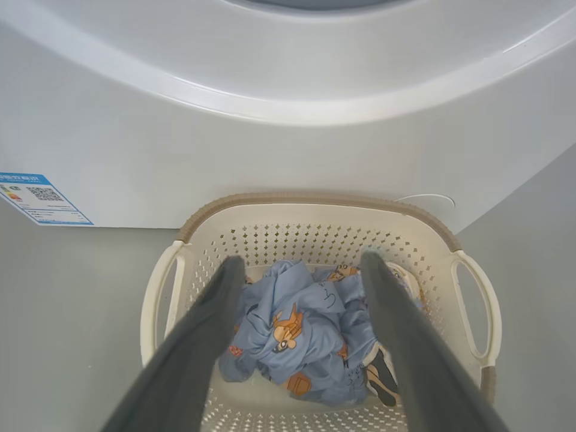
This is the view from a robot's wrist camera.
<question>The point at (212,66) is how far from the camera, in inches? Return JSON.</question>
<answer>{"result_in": 8.2}</answer>
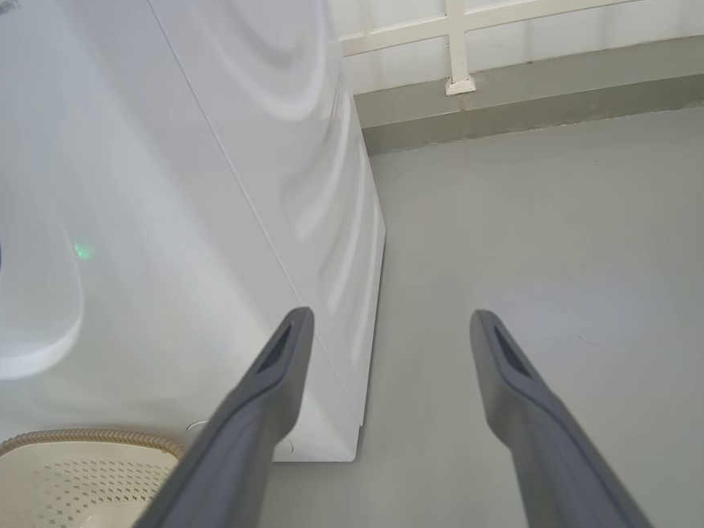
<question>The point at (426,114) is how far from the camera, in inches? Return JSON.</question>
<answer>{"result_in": 34.8}</answer>
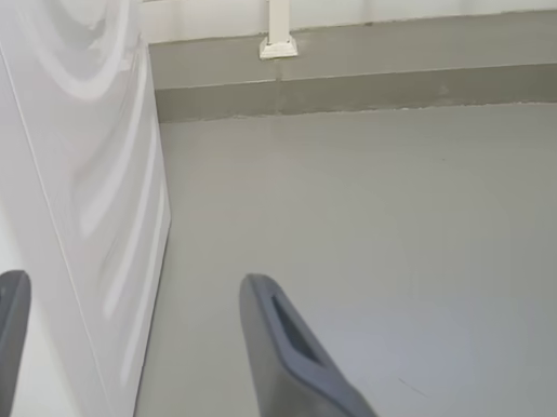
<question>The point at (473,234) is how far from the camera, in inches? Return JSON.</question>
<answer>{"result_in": 30.4}</answer>
